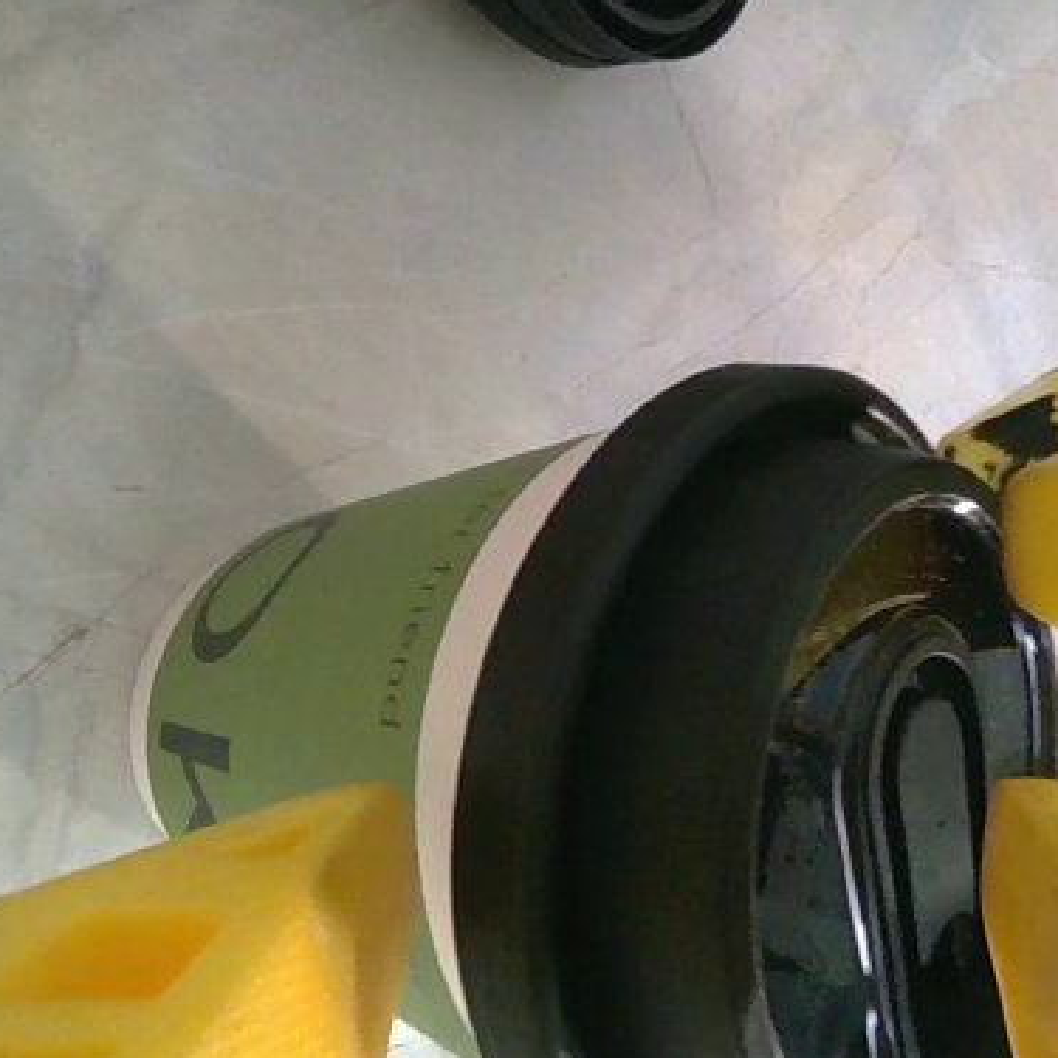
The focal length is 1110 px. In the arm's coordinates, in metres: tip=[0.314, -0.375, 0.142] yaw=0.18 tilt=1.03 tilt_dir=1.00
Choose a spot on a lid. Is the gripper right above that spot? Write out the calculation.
Lid: pixel (703, 729)
Spot straight below the gripper: (210, 778)
Offset right in the picture ≈ -0.004 m
Offset up in the picture ≈ 0.009 m
Picture right, in the arm's axes = (cos(yaw), sin(yaw)) = (cos(0.18), sin(0.18)) = (0.984, 0.179)
Picture up, in the arm's axes = (-sin(yaw), cos(yaw)) = (-0.179, 0.984)
Move = offset right × picture right + offset up × picture up = -0.004 × (0.984, 0.179) + 0.009 × (-0.179, 0.984) = (-0.006, 0.008) m
Goal = tip + move = (0.314, -0.375) + (-0.006, 0.008) = (0.308, -0.367) m
Length of the move = √((-0.006)² + 0.008²) = 0.010 m
Lined up (within 0.02 m)? 0.010 < 0.02, so yes
